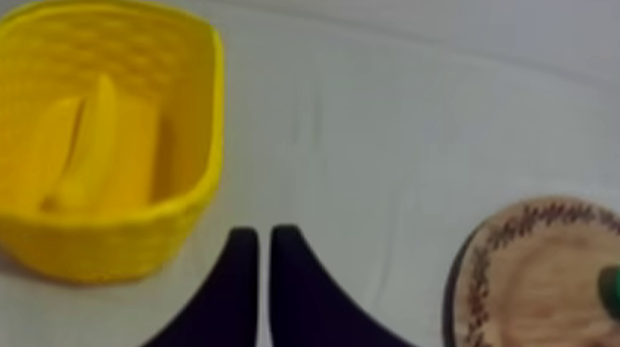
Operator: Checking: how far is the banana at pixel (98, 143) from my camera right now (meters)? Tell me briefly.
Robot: The banana at pixel (98, 143) lies at roughly 0.492 m from the camera.
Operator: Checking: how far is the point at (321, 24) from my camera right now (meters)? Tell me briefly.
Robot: The point at (321, 24) lies at roughly 0.698 m from the camera.
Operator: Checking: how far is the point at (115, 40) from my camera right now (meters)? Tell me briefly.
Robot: The point at (115, 40) lies at roughly 0.487 m from the camera.
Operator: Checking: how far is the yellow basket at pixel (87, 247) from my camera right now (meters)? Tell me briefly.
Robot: The yellow basket at pixel (87, 247) lies at roughly 0.351 m from the camera.
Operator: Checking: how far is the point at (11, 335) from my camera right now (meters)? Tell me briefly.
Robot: The point at (11, 335) lies at roughly 0.375 m from the camera.
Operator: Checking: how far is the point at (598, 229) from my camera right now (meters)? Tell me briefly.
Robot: The point at (598, 229) lies at roughly 0.559 m from the camera.
